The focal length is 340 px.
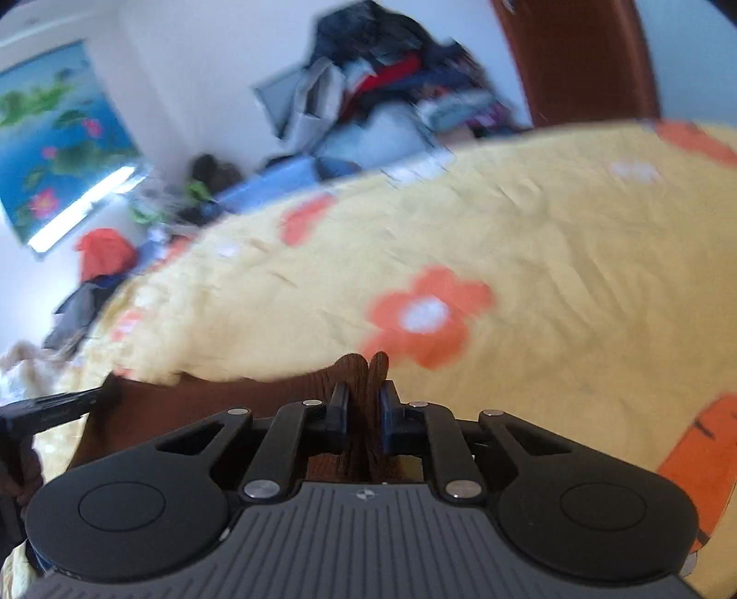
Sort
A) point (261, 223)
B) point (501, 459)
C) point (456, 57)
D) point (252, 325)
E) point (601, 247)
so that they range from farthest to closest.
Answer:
point (456, 57) → point (261, 223) → point (252, 325) → point (601, 247) → point (501, 459)

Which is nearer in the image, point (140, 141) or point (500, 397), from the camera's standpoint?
point (500, 397)

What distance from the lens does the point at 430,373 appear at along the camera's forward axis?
0.179 m

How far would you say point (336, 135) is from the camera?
1739 mm

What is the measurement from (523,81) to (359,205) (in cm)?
207.6

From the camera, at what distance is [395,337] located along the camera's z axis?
211 millimetres

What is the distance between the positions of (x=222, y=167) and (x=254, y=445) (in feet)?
9.740

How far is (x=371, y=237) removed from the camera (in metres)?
0.323

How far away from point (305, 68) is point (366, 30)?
431mm

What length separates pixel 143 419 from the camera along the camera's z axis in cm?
21.6

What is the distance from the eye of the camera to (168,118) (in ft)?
7.298

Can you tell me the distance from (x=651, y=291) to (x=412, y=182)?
0.998ft

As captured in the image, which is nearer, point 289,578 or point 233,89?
point 289,578

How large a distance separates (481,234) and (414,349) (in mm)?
119

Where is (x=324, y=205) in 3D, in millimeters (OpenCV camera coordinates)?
(-60, -140, 447)

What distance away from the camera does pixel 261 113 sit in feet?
7.245

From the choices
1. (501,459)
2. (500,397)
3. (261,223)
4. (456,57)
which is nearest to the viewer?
(501,459)

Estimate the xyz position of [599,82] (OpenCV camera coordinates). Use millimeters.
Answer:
(1490, -1471, 1480)

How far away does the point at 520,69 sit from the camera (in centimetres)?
162.1

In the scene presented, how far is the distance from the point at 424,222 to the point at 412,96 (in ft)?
5.675

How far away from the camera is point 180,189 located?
2324 mm

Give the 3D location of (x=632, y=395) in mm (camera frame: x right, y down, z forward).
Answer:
(118, 39, 118)
